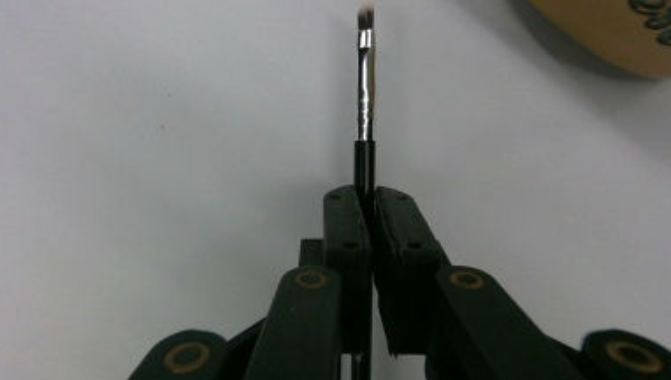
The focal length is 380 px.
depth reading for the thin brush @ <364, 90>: 11.2 centimeters
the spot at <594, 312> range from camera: 12.3 centimeters
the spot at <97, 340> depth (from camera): 11.8 centimeters
